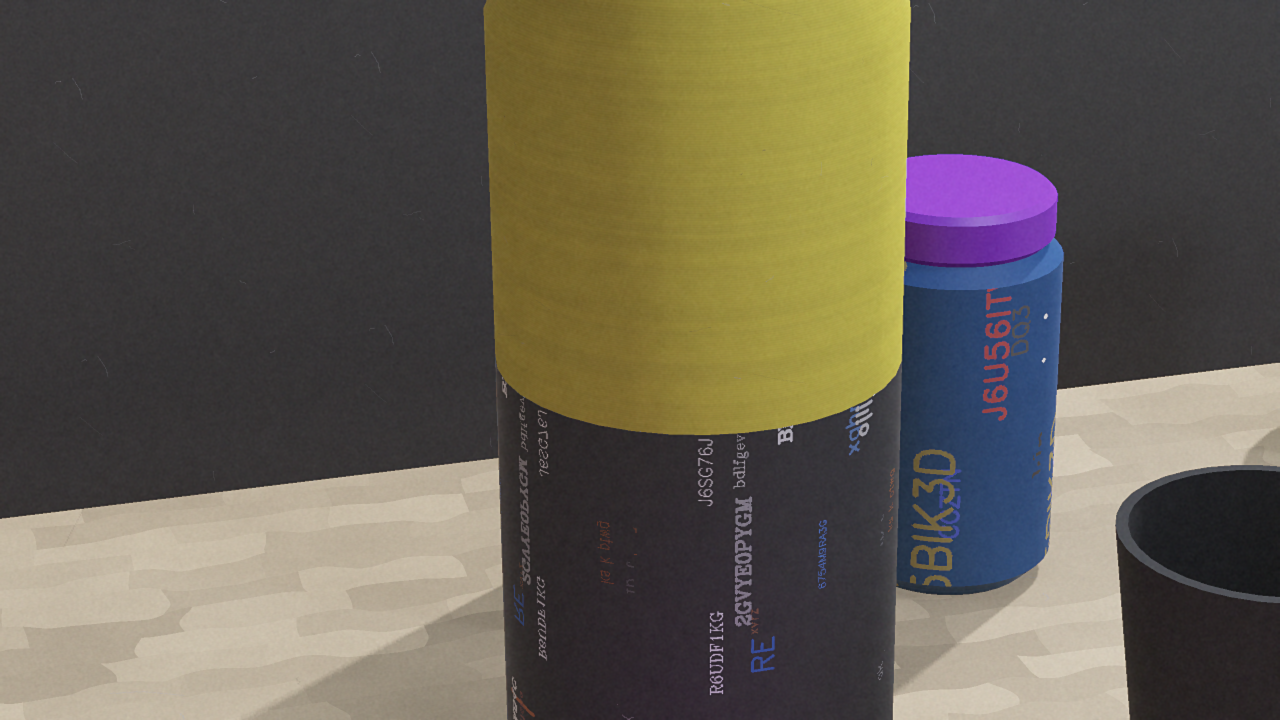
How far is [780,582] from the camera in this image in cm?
60.4

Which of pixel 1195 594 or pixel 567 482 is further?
pixel 1195 594

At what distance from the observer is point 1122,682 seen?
31.69 inches

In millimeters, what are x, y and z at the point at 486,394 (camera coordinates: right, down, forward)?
(-56, 13, 1057)

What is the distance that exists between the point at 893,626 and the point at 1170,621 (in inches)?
2.74

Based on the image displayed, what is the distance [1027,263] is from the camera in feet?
2.683

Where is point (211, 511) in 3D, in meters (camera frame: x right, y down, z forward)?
(-0.135, 0.048, 0.912)

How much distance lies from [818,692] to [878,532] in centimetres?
3.7

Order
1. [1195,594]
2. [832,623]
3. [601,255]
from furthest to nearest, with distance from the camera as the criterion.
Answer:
[1195,594] → [832,623] → [601,255]

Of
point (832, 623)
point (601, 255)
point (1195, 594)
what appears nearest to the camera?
point (601, 255)

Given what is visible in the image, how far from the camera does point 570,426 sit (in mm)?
597

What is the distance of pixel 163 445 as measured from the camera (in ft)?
3.385

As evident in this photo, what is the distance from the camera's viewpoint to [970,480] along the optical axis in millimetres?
833

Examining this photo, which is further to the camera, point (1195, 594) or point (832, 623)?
point (1195, 594)

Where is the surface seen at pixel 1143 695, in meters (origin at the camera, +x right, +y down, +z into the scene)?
(0.119, 0.080, 0.687)

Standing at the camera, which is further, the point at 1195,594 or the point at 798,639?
the point at 1195,594

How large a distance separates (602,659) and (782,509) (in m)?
0.052

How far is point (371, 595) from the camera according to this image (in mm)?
858

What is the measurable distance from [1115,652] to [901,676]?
6.3 cm

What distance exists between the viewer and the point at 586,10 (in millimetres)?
564

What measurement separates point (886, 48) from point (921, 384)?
25.7 centimetres

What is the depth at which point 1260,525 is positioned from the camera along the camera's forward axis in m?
0.717

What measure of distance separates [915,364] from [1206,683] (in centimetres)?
17.9
